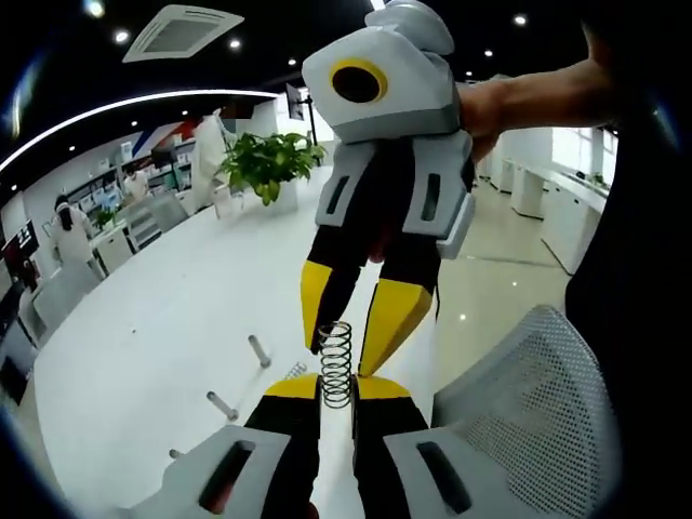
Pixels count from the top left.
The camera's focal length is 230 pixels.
Q: How far back from the lens is the spot at pixel (407, 297), in m?
A: Around 0.092m
Q: Depth-wise, which is further back, the floor at (487, 303) or the spot at pixel (268, 311)?
A: The floor at (487, 303)
Q: So which is further, the spot at pixel (420, 183) or the spot at pixel (158, 163)?
A: The spot at pixel (158, 163)
Q: What distance separates the spot at pixel (505, 343) from the camera, in m?
A: Around 0.158m
Q: Figure out the depth difference between the spot at pixel (506, 173) and the closer spot at pixel (198, 422)
I need it in m.
A: Around 3.032m
Q: how far away is the floor at (487, 303) from the spot at pixel (420, 183)
I need it in m.
A: Around 1.704m
